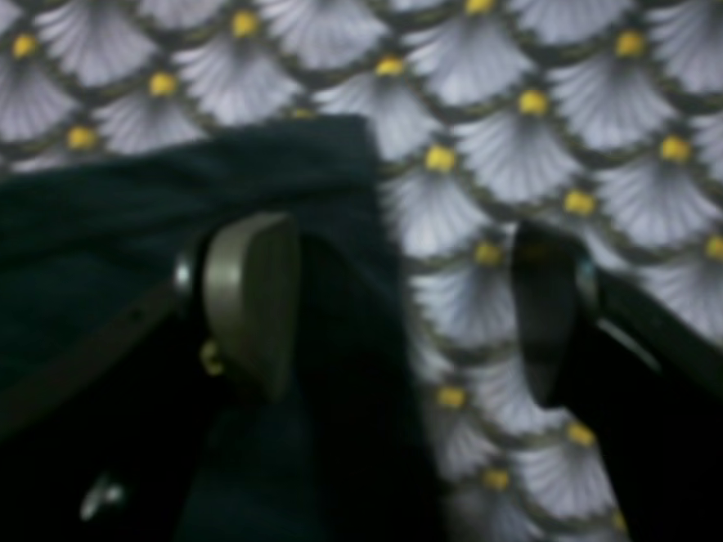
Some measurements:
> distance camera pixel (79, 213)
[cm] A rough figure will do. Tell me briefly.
Pixel (79, 213) has a depth from the camera of 12 cm.
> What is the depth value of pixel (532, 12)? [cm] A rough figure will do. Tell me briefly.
Pixel (532, 12) is at a depth of 11 cm.
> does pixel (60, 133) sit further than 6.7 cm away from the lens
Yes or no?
yes
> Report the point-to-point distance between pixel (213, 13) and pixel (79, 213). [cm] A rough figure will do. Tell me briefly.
A straight line from pixel (213, 13) to pixel (79, 213) would be 6 cm long.
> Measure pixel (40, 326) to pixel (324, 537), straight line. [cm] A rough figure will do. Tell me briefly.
The real-world distance between pixel (40, 326) and pixel (324, 537) is approximately 9 cm.
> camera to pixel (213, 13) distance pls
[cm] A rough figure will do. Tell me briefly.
Pixel (213, 13) lies at roughly 12 cm from the camera.
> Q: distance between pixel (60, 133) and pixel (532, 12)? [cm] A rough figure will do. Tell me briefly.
The straight-line distance between pixel (60, 133) and pixel (532, 12) is 13 cm.
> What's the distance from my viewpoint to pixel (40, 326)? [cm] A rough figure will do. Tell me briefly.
Along the camera's viewing axis, pixel (40, 326) is 12 cm out.
